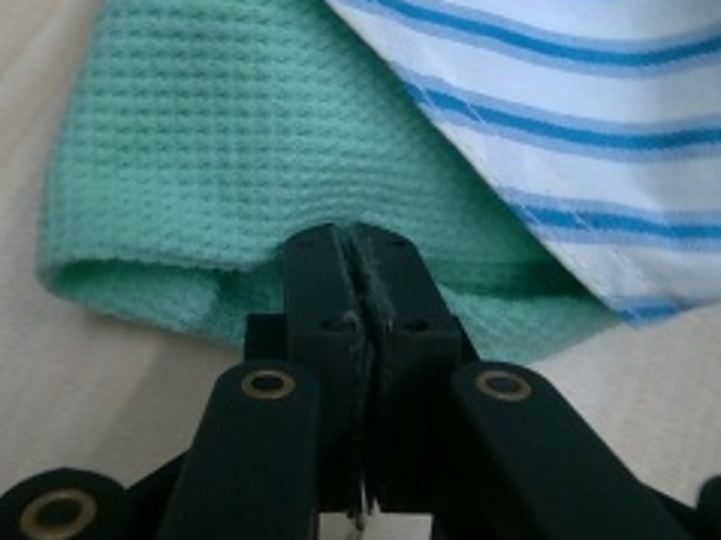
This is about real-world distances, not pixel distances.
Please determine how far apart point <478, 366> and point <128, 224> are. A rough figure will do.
2 in
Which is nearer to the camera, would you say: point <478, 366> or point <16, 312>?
point <478, 366>
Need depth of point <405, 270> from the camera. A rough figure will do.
4 in
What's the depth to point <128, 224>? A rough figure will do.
3 in
